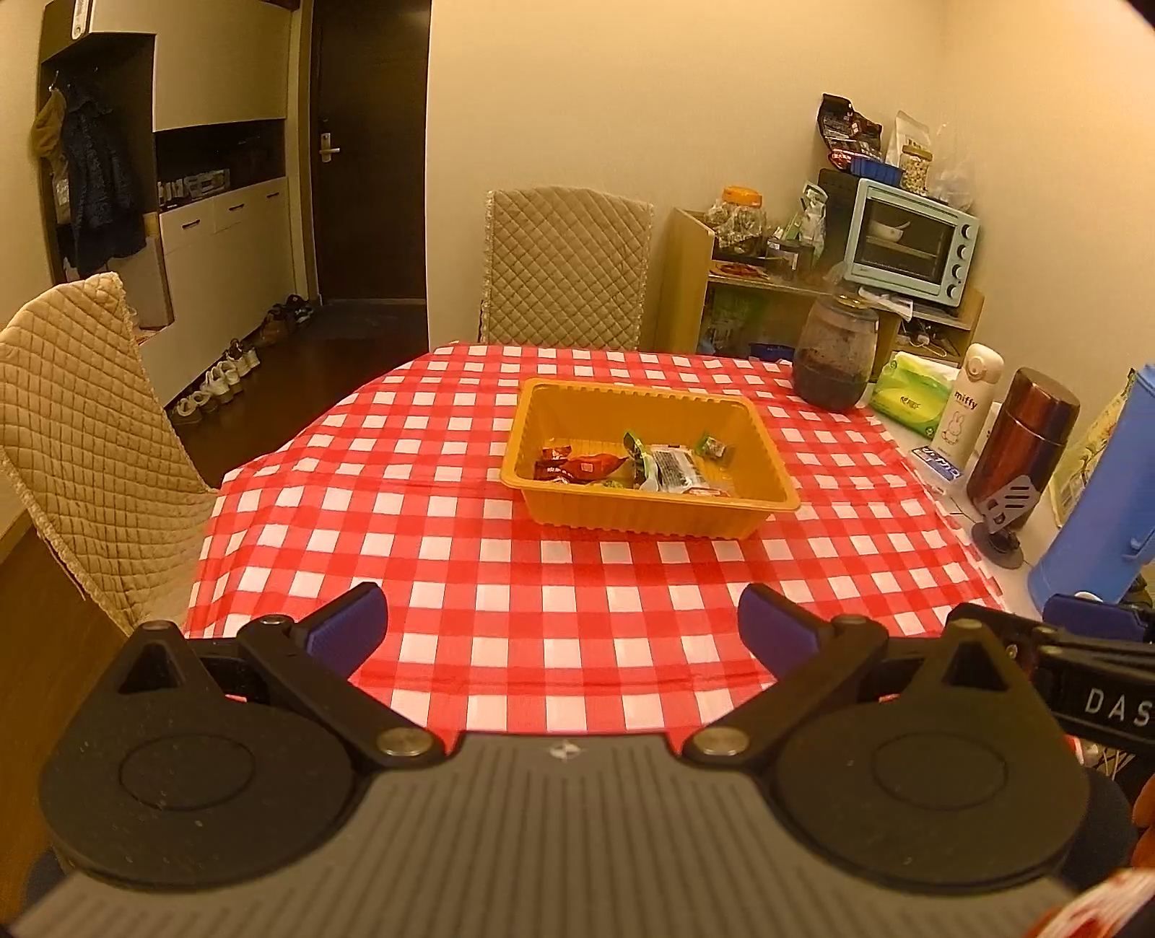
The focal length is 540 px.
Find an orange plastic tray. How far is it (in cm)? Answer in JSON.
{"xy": [591, 418], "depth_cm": 63.7}
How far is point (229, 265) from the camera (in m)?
2.215
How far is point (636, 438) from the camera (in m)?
0.582
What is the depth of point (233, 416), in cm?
206.0
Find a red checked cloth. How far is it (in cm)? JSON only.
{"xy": [519, 626], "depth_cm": 41.5}
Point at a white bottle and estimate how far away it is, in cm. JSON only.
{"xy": [972, 392], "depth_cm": 59.0}
